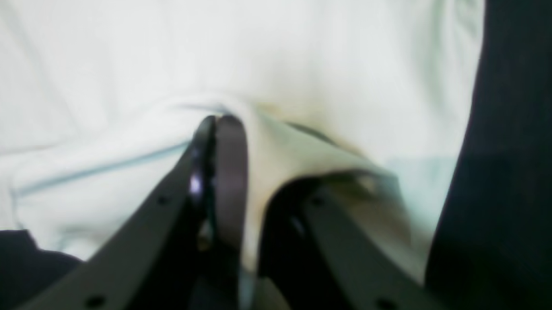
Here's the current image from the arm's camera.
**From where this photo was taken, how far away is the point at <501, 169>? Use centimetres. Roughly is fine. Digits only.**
15

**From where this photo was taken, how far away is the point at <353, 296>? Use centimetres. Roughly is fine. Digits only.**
6

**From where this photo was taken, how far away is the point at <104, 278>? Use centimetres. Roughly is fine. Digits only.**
6

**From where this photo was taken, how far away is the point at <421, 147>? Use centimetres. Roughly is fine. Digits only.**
15

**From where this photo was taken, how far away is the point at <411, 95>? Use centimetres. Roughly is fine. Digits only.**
15

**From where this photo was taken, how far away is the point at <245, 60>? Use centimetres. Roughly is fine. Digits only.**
16

